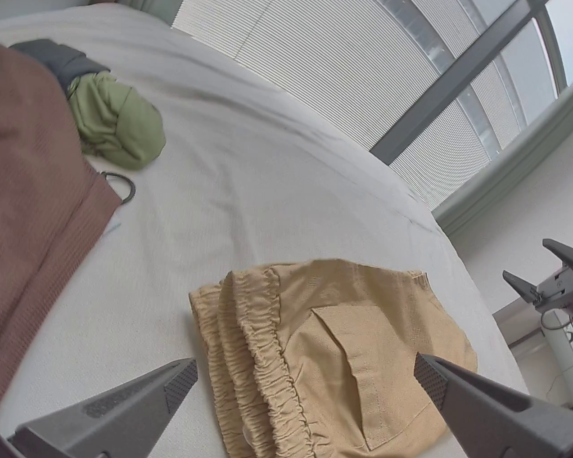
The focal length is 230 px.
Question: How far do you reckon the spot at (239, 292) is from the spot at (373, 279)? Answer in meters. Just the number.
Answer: 0.179

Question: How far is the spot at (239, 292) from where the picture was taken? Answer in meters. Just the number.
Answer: 0.136

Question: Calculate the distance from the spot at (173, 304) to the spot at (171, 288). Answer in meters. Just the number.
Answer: 0.013

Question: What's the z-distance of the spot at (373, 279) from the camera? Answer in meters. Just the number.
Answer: 0.257

